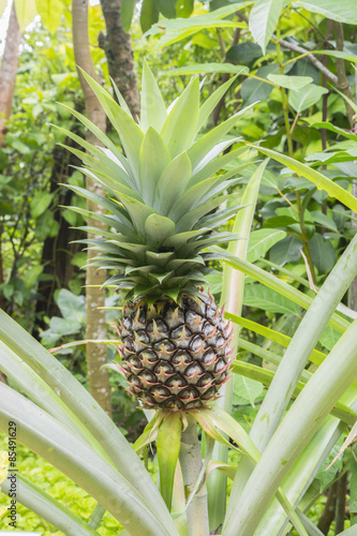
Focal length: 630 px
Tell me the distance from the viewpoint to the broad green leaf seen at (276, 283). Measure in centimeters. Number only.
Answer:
64.0
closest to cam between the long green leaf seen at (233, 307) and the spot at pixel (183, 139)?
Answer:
spot at pixel (183, 139)
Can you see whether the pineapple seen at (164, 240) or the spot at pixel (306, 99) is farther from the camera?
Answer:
spot at pixel (306, 99)
